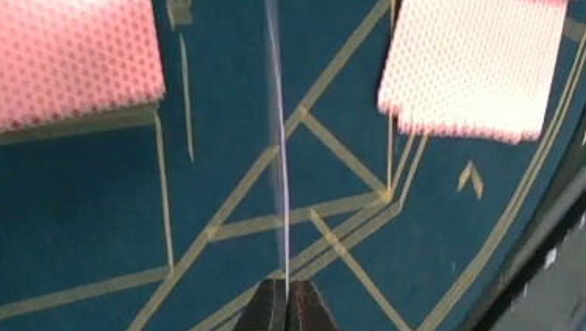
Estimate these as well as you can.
1. How much further from the camera does pixel (x=466, y=105) appear to be than pixel (x=10, y=114)? Round it. Say it as you would aloud.
Nine centimetres
2. What's the z-distance of pixel (x=136, y=60) from the camera? Round it. Say it as you would aloud.
Twenty-two centimetres
3. What's the spatial distance between pixel (x=466, y=105) and pixel (x=572, y=11)? Round it. Say it as you would aloud.
Seven centimetres
4. what's the real distance pixel (x=10, y=114) to pixel (x=117, y=35)
Round it. Say it as you would aloud.
Four centimetres
5. Tell me how far into the scene pixel (x=377, y=241) sits, measured from the camera. Round it. Say it as you would aloud.
Twenty-nine centimetres
6. Which is the closer of the two, pixel (x=117, y=35) or pixel (x=572, y=11)?
Pixel (x=117, y=35)
